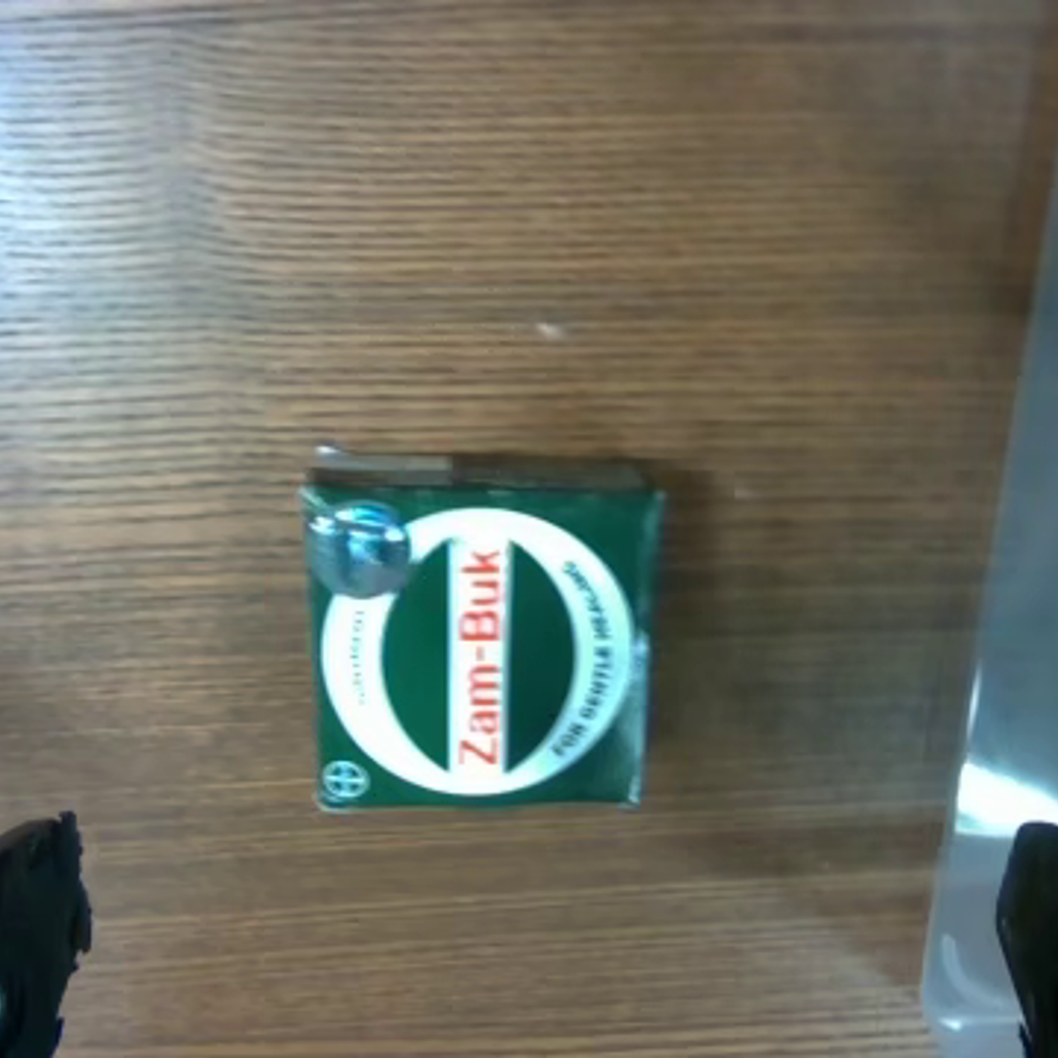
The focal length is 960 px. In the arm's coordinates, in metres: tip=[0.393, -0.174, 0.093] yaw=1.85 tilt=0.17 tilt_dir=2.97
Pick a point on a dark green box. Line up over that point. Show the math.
Dark green box: at (477, 645)
Where the gripper would land: (512, 589)
Offset right in the image ≈ -0.006 m
Offset up in the image ≈ -0.011 m
Image right, in the arm's axes = (cos(yaw), sin(yaw)) = (cos(1.85), sin(1.85)) = (-0.276, 0.961)
Image up, in the arm's axes = (-sin(yaw), cos(yaw)) = (-0.961, -0.276)
Move = offset right · image right + offset up · image up = -0.006 · (-0.276, 0.961) + (-0.011) · (-0.961, -0.276) = (0.012, -0.003) m
Goal = tip + move = (0.393, -0.174) + (0.012, -0.003) = (0.405, -0.177) m
Distance to move = √(0.012² + (-0.003)²) = 0.012 m
Lined up to begin with (within 0.02 m)? 0.012 < 0.02, so yes
